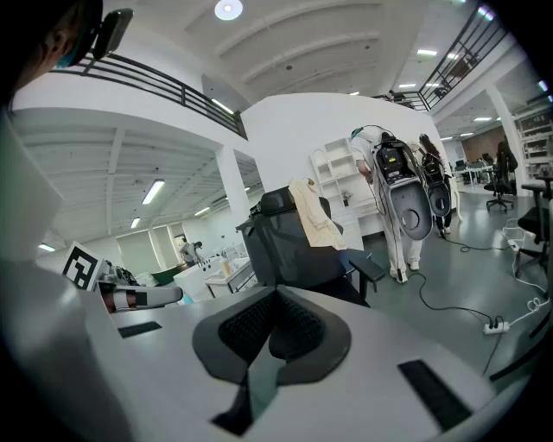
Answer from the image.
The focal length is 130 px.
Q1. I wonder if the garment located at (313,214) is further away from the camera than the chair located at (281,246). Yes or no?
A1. No

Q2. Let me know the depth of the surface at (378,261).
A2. 4.8 feet

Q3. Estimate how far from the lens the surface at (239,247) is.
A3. 17.6 feet

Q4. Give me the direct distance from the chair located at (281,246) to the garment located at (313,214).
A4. 1.0 feet

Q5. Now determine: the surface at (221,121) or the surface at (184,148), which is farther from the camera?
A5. The surface at (221,121)

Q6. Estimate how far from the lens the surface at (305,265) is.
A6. 2.6 feet

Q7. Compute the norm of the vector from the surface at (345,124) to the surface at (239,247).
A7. 17.5 feet

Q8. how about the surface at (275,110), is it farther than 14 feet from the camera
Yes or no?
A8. No

